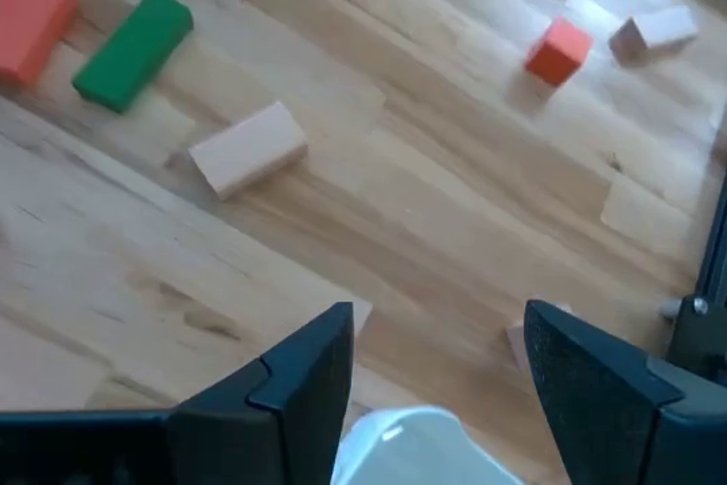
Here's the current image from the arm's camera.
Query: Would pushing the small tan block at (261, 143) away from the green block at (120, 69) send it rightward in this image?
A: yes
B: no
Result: A
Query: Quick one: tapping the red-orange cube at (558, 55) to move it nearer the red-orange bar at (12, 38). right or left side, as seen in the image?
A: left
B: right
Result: B
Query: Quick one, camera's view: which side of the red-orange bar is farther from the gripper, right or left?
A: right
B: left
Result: B
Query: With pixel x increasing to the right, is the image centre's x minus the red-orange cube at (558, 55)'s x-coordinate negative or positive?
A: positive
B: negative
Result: B
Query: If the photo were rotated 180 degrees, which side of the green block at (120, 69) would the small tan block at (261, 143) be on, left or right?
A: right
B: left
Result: B
